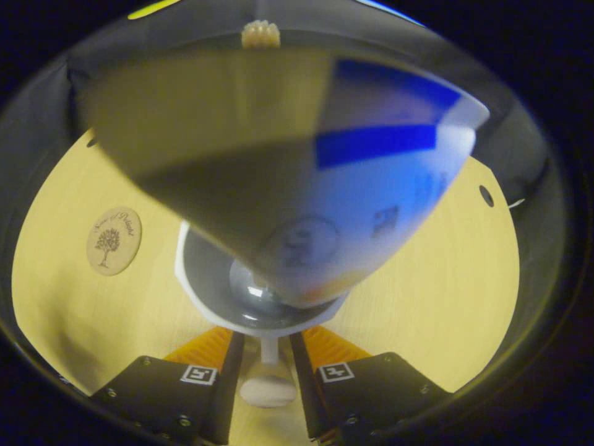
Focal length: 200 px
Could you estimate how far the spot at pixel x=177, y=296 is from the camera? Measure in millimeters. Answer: 143mm
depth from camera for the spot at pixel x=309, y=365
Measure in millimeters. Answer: 72mm
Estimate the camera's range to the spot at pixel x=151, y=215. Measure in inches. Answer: 6.9in
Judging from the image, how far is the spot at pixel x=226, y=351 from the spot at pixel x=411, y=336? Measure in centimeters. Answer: 18.2cm
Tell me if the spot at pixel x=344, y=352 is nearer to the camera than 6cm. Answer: No
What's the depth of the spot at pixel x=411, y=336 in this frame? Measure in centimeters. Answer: 14.9cm
